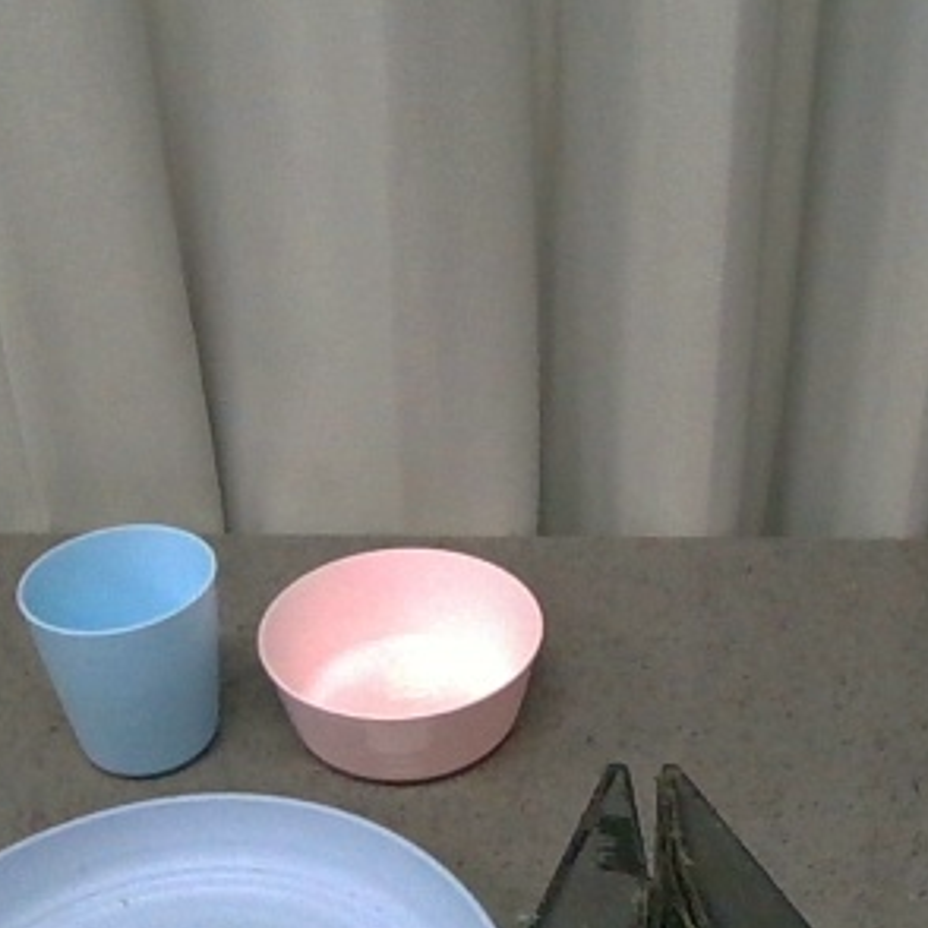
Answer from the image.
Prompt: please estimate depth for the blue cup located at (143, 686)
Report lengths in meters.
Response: The depth is 0.488 m.

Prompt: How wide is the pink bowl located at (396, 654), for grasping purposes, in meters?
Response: Somewhere near 0.113 m.

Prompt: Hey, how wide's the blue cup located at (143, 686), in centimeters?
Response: The blue cup located at (143, 686): about 6.7 cm.

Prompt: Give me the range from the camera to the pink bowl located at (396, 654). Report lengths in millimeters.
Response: Estimated at 582 mm.

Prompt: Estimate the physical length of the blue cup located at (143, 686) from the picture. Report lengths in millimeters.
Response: About 102 mm, I think.

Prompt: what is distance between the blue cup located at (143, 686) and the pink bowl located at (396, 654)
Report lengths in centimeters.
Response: ~13.0 cm

